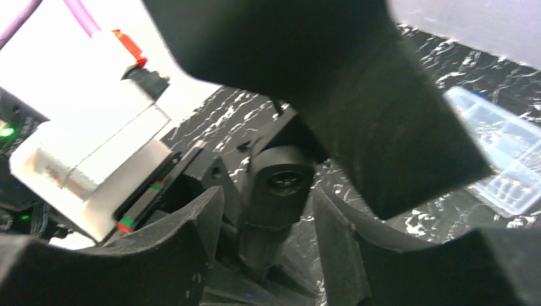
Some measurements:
Q: The surface at (x=97, y=83) or the surface at (x=480, y=70), which one's closer?
[A] the surface at (x=97, y=83) [B] the surface at (x=480, y=70)
A: A
Q: Tell me how far into the scene the surface at (x=483, y=185) sits, measured from the camera.
[A] 16 inches [B] 4 inches [C] 9 inches [D] 2 inches
A: A
Q: Determine the additional camera distance of the surface at (x=518, y=93) over the surface at (x=82, y=182).
[A] 26 inches [B] 16 inches
A: B
Q: Tell me the distance from the viewpoint to the surface at (x=120, y=169).
[A] 3 inches [B] 5 inches
A: B
Q: I need the actual distance from the surface at (x=97, y=83) to the surface at (x=489, y=204), not the on-screen one.
[A] 11 inches [B] 20 inches [C] 5 inches
A: B
Q: In this picture, how far from the camera is the surface at (x=489, y=204)?
[A] 29 inches [B] 9 inches [C] 52 inches [D] 16 inches
A: D
Q: Give an estimate of the distance between the surface at (x=82, y=182) and the surface at (x=480, y=70).
[A] 27 inches [B] 16 inches
A: A
Q: How much is the distance from the surface at (x=120, y=169) to the surface at (x=483, y=185)?
[A] 19 inches [B] 10 inches
A: A
